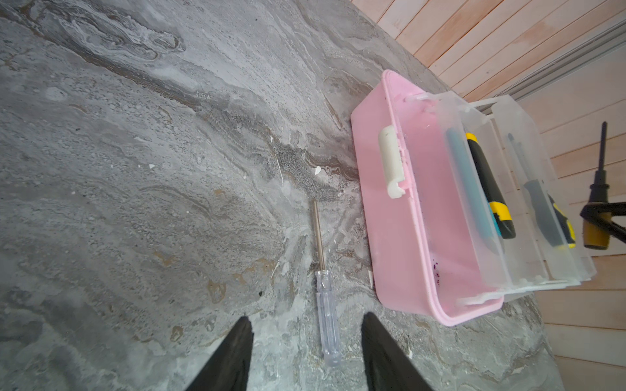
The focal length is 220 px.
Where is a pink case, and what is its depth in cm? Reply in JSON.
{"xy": [427, 273], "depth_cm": 19.8}
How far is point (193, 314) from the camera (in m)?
0.156
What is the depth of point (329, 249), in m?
0.234
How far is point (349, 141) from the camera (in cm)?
30.3
